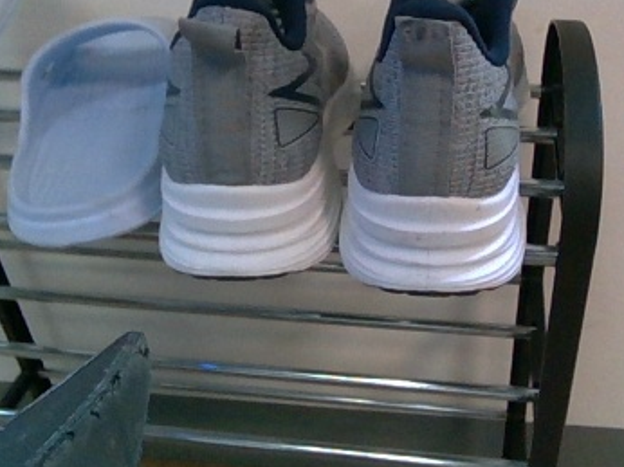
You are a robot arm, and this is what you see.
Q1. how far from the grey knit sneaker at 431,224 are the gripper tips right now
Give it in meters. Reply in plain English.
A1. The grey knit sneaker at 431,224 sits 0.196 m from the gripper's fingertips.

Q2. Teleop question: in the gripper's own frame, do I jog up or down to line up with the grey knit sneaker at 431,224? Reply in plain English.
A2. For pointing at the grey knit sneaker at 431,224, the required vertical shift in the end effector's frame is down.

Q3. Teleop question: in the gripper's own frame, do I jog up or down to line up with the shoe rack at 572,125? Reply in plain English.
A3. For pointing at the shoe rack at 572,125, the required vertical shift in the tool frame is down.

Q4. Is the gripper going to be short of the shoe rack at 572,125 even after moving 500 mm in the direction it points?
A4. no

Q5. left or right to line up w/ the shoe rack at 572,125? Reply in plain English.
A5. For alignment with the shoe rack at 572,125, the direction of travel is right.

